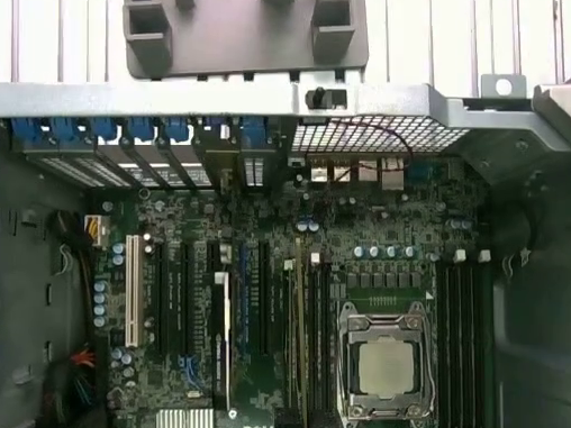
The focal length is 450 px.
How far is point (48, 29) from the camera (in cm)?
38.1
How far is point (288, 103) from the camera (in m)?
0.211
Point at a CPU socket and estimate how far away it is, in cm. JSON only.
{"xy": [386, 382], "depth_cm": 35.0}
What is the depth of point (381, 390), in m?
0.350
